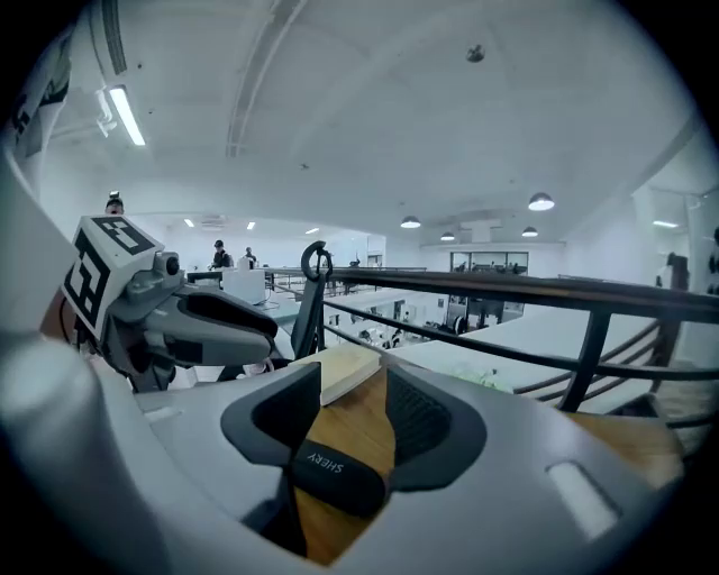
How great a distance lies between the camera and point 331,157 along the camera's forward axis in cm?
281.8

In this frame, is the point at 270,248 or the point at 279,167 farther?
the point at 270,248

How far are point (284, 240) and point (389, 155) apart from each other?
3805 millimetres

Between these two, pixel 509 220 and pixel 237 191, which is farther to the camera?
pixel 509 220

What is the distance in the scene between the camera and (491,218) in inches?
166.97

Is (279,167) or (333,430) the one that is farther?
(279,167)

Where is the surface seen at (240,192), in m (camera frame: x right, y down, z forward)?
(-2.482, -1.922, 2.962)

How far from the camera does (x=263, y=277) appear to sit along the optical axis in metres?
1.152

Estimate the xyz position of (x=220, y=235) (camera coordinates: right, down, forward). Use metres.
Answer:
(-3.910, -1.353, 4.007)

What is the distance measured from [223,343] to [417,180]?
14.191 feet

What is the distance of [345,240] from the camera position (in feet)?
19.154

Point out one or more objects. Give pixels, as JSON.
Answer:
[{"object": "case", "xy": [330, 472]}]

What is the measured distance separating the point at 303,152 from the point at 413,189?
2.617 m

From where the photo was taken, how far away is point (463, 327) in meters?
5.200

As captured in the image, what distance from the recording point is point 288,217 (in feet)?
13.212

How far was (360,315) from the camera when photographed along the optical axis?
88.5 centimetres

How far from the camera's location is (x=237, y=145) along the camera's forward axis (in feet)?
6.889

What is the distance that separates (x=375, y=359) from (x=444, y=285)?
1.079ft
